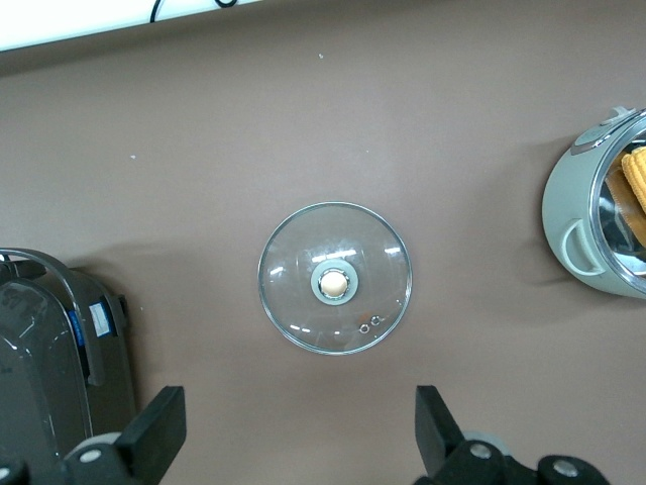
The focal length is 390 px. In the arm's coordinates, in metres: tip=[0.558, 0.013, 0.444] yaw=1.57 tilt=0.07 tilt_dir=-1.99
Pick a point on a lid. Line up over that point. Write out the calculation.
Lid: at (335, 275)
Going straight down, the gripper lands at: (337, 273)
Offset right in the picture ≈ -0.002 m
Offset up in the picture ≈ -0.002 m
Picture right, in the arm's axes = (cos(yaw), sin(yaw)) = (cos(1.57), sin(1.57)) = (0.001, 1.000)
Picture up, in the arm's axes = (-sin(yaw), cos(yaw)) = (-1.000, 0.001)
Move = offset right × picture right + offset up × picture up = -0.002 × (0.001, 1.000) + (-0.002) × (-1.000, 0.001) = (0.002, -0.002) m
New position = tip + move = (0.558, 0.013) + (0.002, -0.002) = (0.560, 0.011) m
Length of the move = √(0.002² + (-0.002)²) = 0.003 m
Lined up before moving (within 0.02 m)? 0.003 < 0.02, so yes
